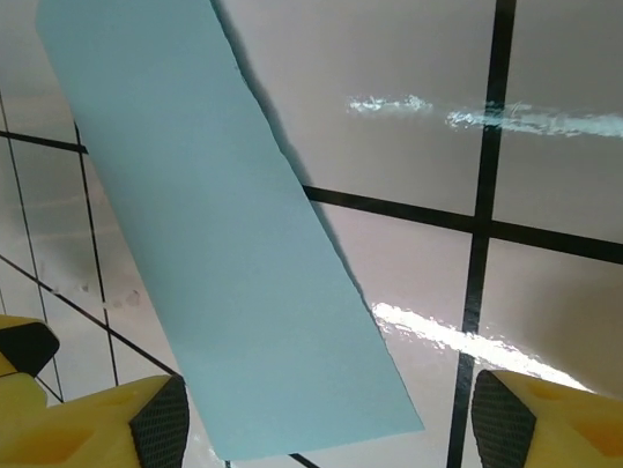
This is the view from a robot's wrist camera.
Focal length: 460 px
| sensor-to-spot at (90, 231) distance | 9.4 inches |
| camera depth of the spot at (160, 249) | 7.7 inches |
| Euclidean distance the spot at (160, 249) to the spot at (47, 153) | 4.3 inches |
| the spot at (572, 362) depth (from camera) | 3.8 inches |
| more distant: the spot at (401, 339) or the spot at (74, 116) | the spot at (74, 116) |
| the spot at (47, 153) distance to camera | 9.9 inches |
